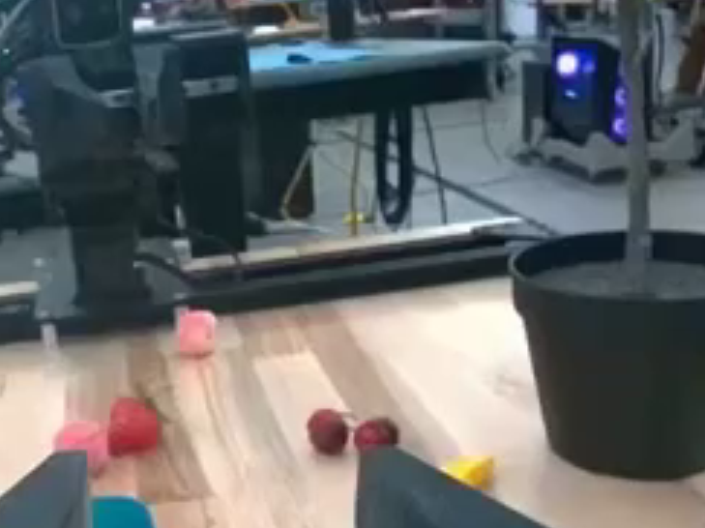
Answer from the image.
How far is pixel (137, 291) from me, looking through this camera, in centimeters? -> It's roughly 74.7 centimeters from the lens.
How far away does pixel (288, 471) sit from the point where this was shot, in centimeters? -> Depth: 50.6 centimeters.
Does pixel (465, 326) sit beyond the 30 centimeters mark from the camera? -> yes
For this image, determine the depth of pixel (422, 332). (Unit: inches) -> It's roughly 27.5 inches from the lens.
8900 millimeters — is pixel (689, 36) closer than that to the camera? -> yes
